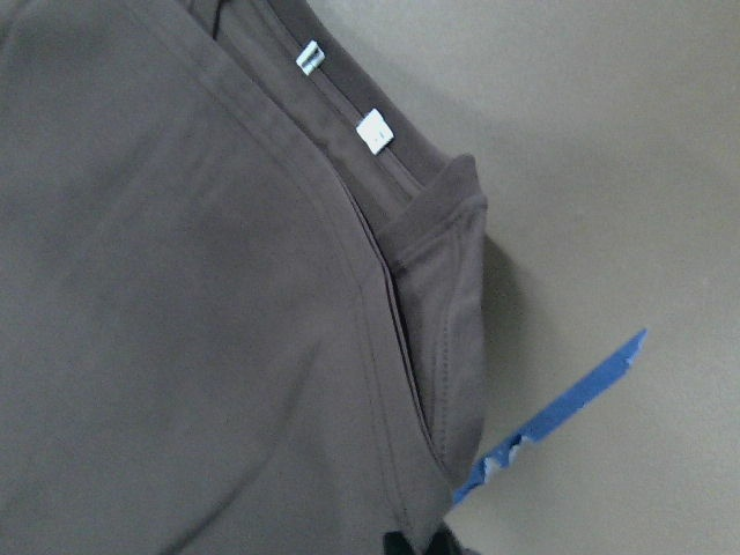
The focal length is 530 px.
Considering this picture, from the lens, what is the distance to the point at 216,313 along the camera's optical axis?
0.262 metres

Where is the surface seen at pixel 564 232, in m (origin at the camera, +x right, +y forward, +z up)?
(0.082, 0.228, 0.018)

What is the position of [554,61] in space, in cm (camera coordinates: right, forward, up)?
(7.7, 22.5, 9.0)

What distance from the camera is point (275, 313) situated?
247 mm

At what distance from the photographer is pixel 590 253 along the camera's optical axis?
0.742 ft

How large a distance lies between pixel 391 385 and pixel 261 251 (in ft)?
0.306

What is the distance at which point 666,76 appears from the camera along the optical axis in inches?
8.47

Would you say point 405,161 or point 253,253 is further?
point 253,253

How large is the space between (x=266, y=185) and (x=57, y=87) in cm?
13.3

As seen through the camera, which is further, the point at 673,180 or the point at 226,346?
the point at 226,346

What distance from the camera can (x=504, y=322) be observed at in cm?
23.7

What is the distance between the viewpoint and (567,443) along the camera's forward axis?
235mm

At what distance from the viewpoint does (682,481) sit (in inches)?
8.84

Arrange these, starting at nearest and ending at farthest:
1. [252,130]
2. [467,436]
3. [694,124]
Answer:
[467,436] → [694,124] → [252,130]

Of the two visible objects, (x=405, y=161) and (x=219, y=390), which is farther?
(x=219, y=390)

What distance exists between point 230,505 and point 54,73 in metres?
0.237

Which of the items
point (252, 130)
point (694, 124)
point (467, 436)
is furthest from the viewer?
point (252, 130)

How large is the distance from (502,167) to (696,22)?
0.092m

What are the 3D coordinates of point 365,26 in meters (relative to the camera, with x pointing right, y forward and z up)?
(-0.003, 0.242, 0.113)

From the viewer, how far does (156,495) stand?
0.267 m

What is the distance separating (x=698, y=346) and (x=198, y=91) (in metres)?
0.250

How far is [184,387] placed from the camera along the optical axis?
0.884ft

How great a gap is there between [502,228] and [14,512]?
0.979ft
